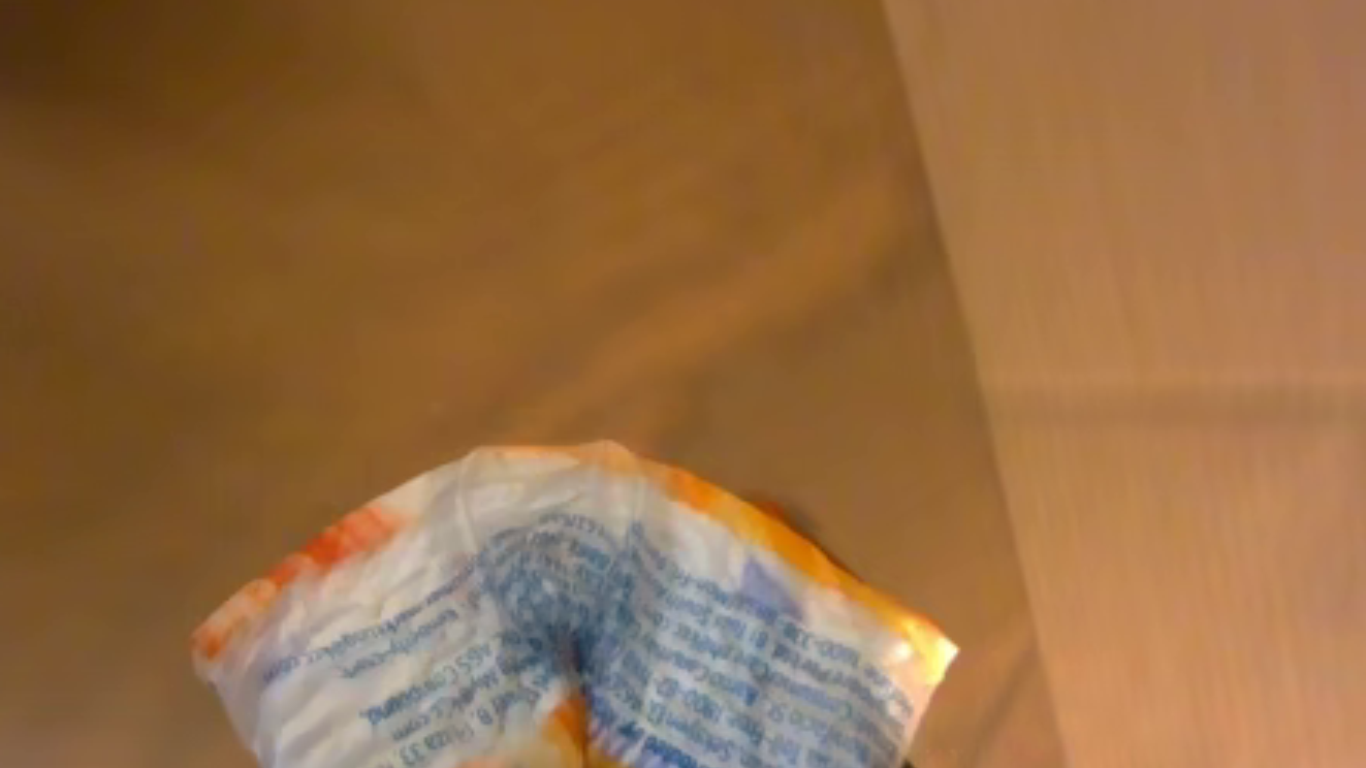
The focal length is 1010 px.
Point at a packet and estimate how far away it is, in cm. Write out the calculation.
Pixel: (574, 695)
Edges: (227, 706), (921, 706)
Apparent size = 921 − 227 = 694 px
Real size ≈ 5.0 cm
Distance from the camera = focal length × real size / apparent size = 1010 × 5.0 / 694 = 7.3 cm
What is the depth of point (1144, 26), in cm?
32.4
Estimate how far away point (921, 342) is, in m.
0.400
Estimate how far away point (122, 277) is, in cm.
20.8
